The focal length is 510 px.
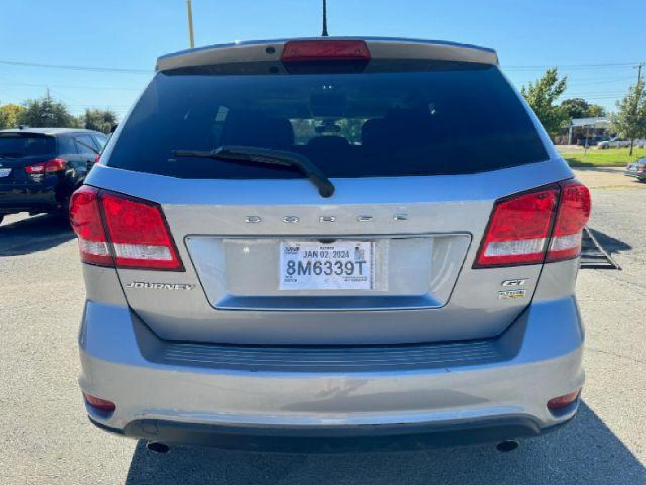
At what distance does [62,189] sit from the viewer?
827 centimetres

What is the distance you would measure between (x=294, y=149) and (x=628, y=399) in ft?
8.14

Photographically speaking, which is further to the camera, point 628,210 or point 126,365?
point 628,210

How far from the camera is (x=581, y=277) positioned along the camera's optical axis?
211 inches

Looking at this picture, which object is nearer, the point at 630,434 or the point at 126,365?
the point at 126,365

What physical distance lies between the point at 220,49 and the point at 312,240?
0.94 meters

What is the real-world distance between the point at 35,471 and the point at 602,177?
22.8 metres

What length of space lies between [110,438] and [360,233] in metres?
1.83

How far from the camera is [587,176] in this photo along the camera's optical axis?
21.0 meters

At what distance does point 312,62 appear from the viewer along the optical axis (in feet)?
6.72

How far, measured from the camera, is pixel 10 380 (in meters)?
3.21

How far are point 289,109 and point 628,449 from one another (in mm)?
2233

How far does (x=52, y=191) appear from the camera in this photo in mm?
8148

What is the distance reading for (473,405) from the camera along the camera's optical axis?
5.42 feet

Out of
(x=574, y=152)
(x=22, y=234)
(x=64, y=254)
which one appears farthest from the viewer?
(x=574, y=152)

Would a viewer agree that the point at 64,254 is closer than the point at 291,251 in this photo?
No

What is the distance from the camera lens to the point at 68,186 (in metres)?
8.38

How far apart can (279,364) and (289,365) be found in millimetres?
33

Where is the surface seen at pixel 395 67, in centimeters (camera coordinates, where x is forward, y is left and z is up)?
(204, -29, 70)

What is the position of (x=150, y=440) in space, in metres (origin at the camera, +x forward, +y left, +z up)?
(1.80, 0.61, -0.70)

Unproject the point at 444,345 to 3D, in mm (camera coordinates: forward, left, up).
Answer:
(1721, -411, -348)

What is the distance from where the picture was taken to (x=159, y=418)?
67.7 inches

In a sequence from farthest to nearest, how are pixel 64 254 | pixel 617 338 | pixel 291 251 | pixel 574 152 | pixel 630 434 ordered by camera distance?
1. pixel 574 152
2. pixel 64 254
3. pixel 617 338
4. pixel 630 434
5. pixel 291 251
